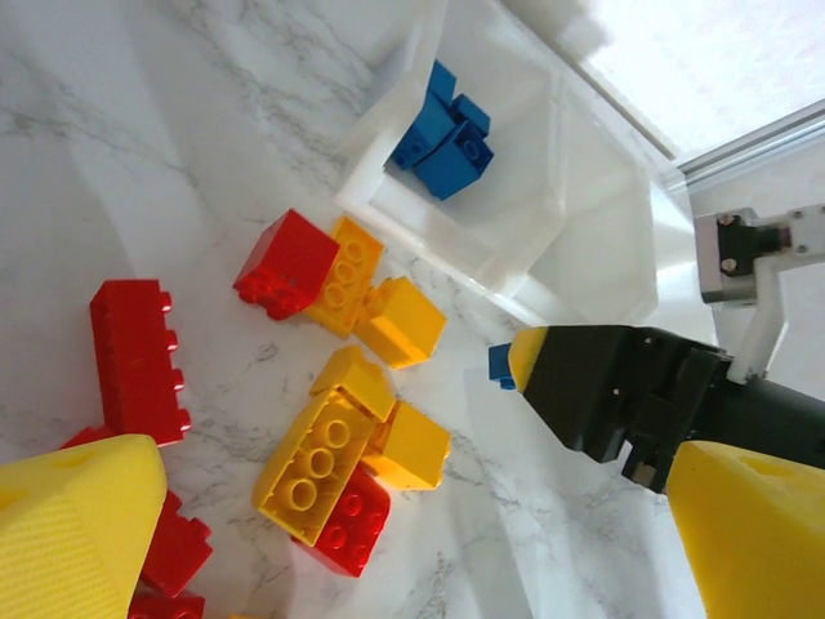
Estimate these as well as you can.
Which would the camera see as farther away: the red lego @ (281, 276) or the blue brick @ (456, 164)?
the blue brick
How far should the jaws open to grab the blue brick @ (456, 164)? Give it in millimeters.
32 mm
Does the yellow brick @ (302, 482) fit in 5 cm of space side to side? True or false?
true
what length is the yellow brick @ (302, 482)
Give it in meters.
0.06 m
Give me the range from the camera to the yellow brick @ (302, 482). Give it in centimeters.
23 cm
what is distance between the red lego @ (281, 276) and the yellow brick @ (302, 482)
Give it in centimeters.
9 cm
